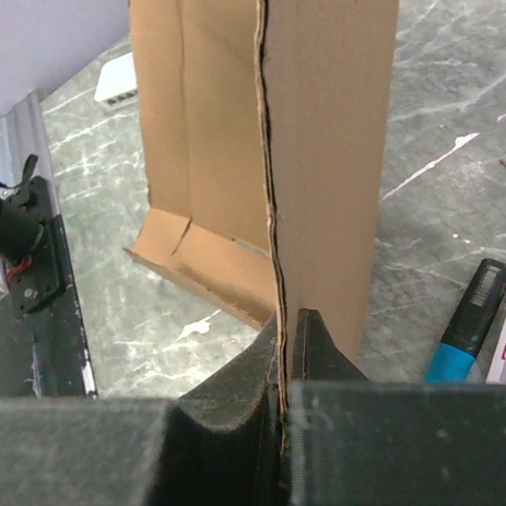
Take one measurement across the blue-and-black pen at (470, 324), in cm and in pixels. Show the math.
True size ≈ 2.7 cm
Edge pixels: (452, 316), (488, 333)
Apparent size = √((488 - 452)² + (333 - 316)²) = 40 px
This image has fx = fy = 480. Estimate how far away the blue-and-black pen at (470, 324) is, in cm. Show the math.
Depth = focal length × true size / apparent size = 480 × 2.7 / 40 = 32.4 cm
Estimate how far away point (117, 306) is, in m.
0.496
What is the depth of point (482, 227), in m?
0.377
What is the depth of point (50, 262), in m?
0.549
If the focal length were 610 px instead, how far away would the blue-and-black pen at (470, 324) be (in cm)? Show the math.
Depth = focal length × true size / apparent size = 610 × 2.7 / 40 = 41.2 cm
